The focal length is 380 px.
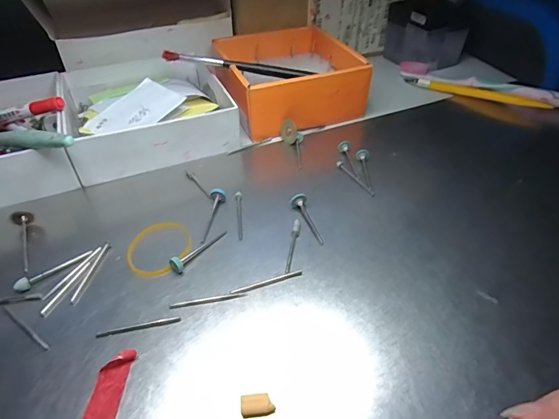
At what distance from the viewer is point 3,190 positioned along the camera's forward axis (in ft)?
0.902

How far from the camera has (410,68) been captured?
1.411ft

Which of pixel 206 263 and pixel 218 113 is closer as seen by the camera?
pixel 206 263

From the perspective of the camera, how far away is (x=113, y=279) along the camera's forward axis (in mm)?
230

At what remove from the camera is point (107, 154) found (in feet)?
0.944

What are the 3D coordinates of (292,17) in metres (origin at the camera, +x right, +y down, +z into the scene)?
(0.014, -0.207, 0.413)

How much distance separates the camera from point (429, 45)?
0.425m

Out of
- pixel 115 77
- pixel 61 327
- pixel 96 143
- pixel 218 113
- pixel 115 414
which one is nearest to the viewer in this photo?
pixel 115 414

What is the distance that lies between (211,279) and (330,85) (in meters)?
0.201

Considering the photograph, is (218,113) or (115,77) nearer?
(218,113)

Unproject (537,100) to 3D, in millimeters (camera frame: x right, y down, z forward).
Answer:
(251, -106, 374)

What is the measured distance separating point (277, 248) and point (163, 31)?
273 mm

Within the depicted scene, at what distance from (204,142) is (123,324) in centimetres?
16.0

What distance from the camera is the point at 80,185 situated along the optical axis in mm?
295

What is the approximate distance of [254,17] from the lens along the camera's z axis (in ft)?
1.311

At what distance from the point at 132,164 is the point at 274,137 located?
0.124 metres

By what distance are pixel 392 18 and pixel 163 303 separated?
0.410 metres

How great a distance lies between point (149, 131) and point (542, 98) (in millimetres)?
367

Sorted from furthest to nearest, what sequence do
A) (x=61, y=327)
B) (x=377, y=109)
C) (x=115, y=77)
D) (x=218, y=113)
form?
1. (x=377, y=109)
2. (x=115, y=77)
3. (x=218, y=113)
4. (x=61, y=327)

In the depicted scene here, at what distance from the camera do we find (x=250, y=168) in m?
0.341

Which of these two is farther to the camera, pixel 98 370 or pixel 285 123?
pixel 285 123

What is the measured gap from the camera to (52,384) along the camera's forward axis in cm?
18.3

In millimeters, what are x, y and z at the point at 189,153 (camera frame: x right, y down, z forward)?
(-74, -46, 314)
